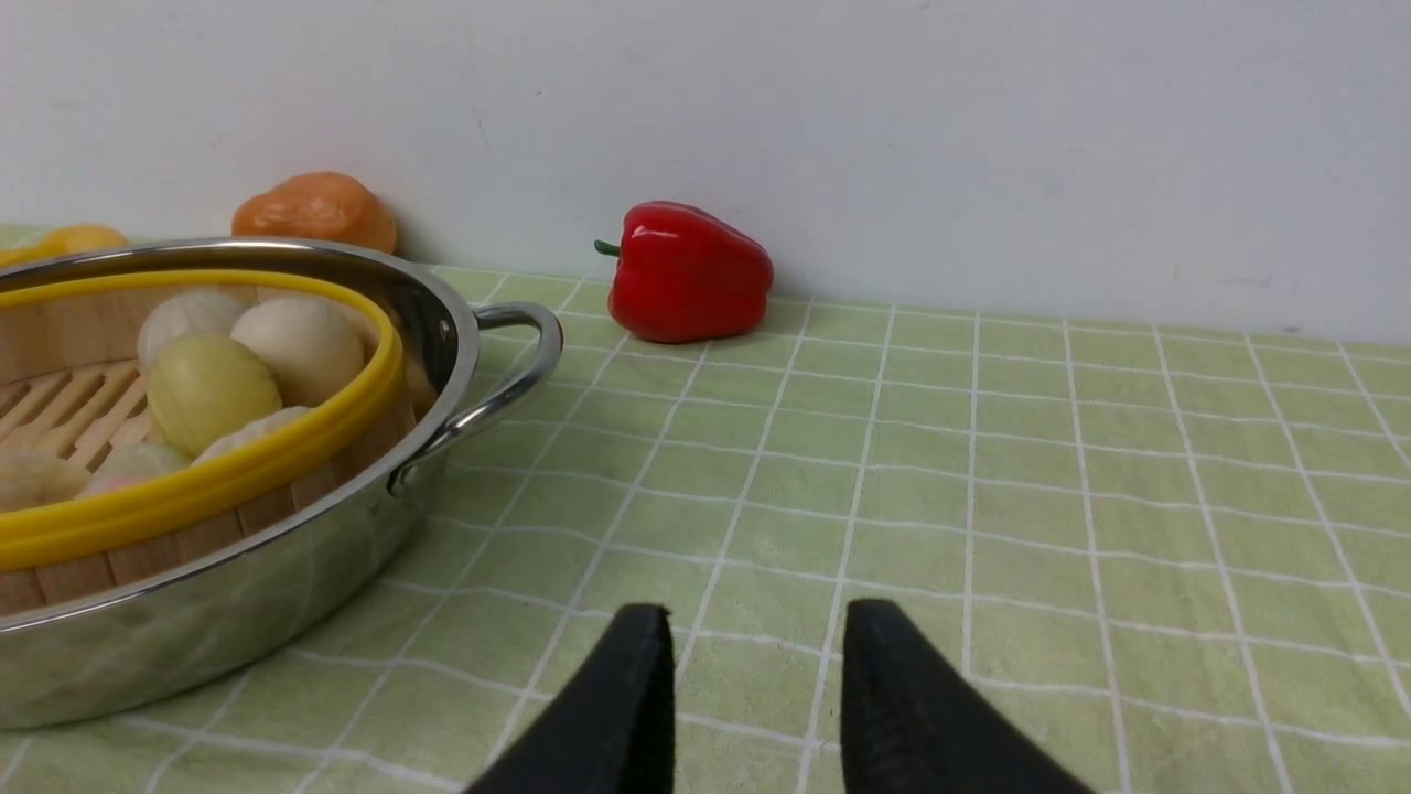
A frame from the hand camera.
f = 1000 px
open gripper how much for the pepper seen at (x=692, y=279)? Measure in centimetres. It measures about 8.7 cm.
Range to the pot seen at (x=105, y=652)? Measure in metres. Roughly 0.299 m from the viewpoint.
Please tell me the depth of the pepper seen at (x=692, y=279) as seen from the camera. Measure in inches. Close to 20.9 in.
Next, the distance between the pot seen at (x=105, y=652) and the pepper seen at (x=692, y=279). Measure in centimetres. Around 31.9 cm, point to point.
